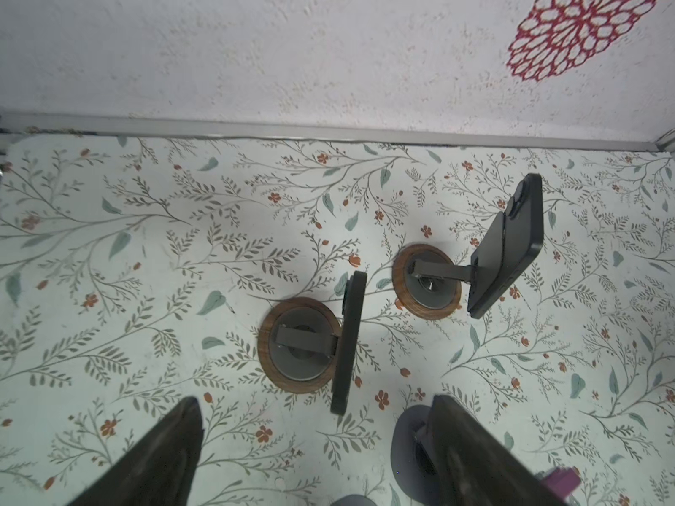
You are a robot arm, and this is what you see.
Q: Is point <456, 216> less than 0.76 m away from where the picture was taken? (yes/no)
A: yes
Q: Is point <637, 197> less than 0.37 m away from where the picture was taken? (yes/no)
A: no
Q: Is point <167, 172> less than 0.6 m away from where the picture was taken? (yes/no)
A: yes
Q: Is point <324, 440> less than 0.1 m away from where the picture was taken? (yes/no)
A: no
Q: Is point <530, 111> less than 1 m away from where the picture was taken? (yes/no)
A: yes
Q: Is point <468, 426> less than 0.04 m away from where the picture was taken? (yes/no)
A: no
